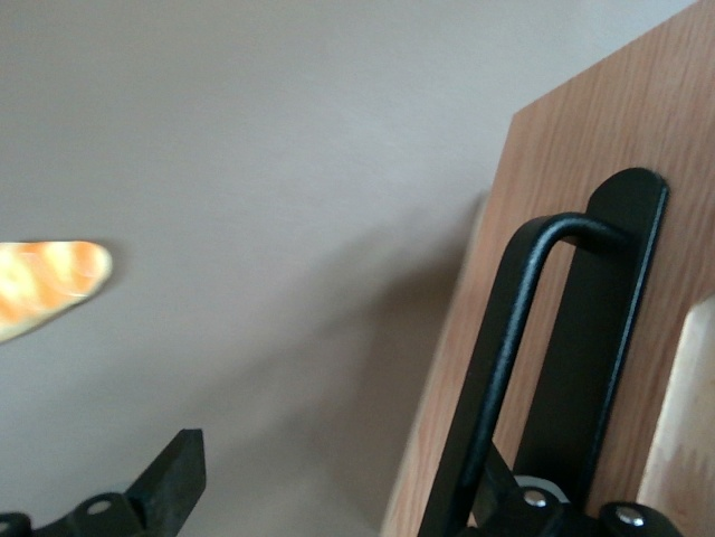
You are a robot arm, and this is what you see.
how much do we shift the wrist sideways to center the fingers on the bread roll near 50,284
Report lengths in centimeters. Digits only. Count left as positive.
20.4
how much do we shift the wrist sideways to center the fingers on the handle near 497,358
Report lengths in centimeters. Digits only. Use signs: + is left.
-5.0
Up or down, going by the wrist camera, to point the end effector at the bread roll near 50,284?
up
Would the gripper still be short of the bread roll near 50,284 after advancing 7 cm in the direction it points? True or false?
true
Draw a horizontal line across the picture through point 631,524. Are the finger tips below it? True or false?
false
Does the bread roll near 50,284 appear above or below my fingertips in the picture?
above
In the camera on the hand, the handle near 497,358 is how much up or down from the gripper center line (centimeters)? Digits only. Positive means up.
3.6
